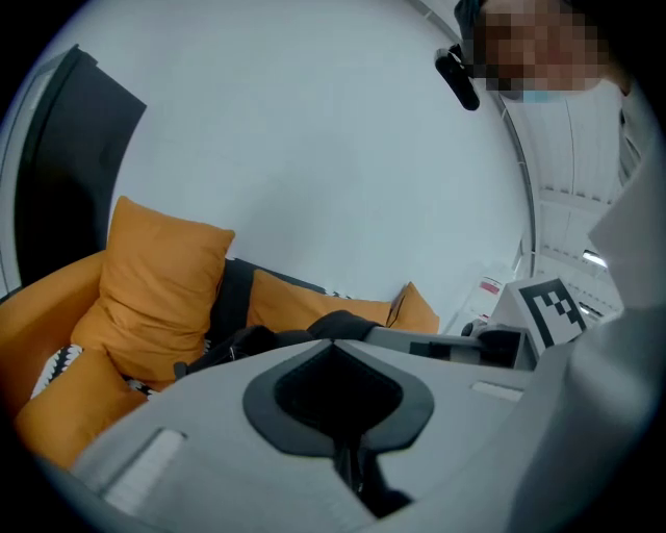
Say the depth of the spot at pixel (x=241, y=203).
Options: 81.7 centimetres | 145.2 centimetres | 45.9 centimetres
45.9 centimetres
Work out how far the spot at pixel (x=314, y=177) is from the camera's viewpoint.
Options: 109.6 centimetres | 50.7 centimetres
50.7 centimetres
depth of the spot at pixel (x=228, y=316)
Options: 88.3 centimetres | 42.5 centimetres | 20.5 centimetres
42.5 centimetres
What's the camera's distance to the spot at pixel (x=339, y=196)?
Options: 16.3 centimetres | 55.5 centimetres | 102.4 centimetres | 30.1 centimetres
55.5 centimetres
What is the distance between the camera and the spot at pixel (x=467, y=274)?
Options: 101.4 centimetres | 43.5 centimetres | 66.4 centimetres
101.4 centimetres
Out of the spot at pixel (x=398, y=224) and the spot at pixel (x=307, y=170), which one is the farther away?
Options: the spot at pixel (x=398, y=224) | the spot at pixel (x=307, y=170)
the spot at pixel (x=398, y=224)
